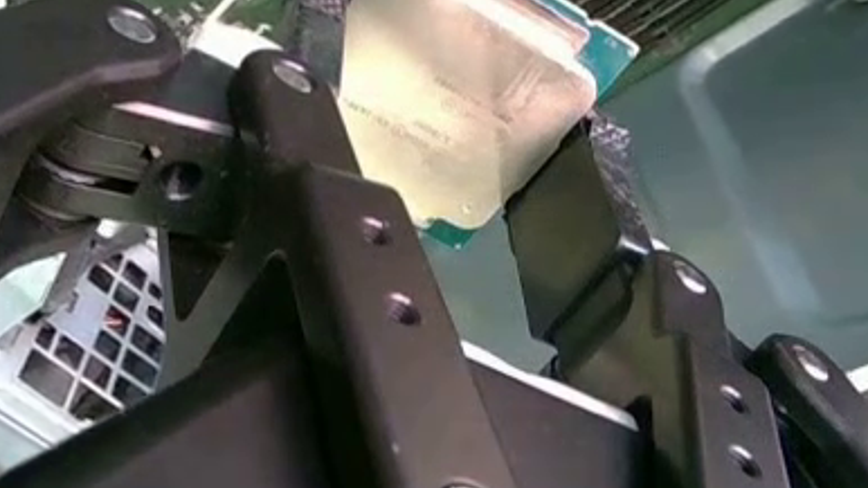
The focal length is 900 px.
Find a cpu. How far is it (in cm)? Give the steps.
Location: (455, 91)
Opposite edges: (345, 21), (551, 150)
Span in the image = √((551 - 345)² + (150 - 21)²) = 243 px
Actual span ≈ 4.1 cm
Depth = focal length · actual span / span in the image = 900 · 4.1 / 243 = 15.2 cm
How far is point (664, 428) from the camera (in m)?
0.091
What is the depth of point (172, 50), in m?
0.105
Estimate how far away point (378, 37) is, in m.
0.141
